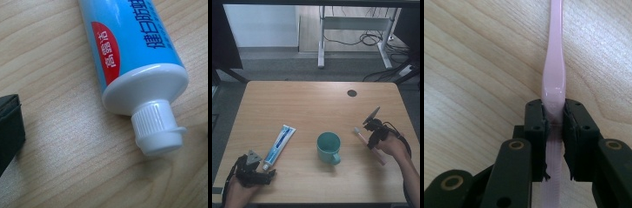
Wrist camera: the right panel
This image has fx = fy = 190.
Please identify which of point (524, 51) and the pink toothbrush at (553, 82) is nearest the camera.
the pink toothbrush at (553, 82)
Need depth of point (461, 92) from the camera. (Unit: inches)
4.9 inches
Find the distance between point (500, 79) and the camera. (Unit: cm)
11.9 centimeters
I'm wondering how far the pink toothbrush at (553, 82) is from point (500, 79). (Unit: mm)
42 millimeters
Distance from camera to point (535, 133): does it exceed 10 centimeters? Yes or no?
no
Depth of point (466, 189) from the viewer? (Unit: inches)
2.2 inches
